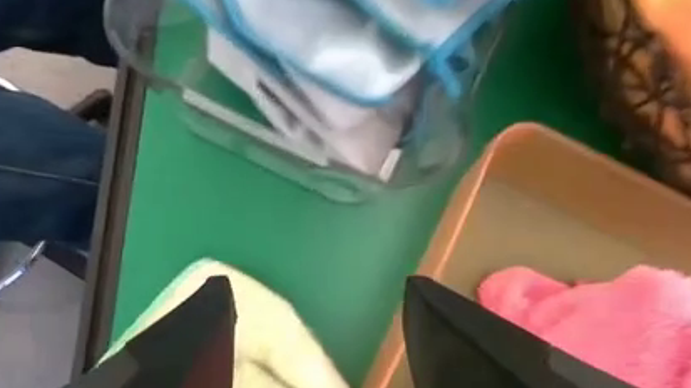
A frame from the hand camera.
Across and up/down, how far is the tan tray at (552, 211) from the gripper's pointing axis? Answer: 0.162 m to the right, 0.059 m down.
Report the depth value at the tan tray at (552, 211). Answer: Roughly 0.330 m.
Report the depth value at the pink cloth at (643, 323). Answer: Roughly 0.225 m.
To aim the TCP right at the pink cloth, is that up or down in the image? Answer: Down.
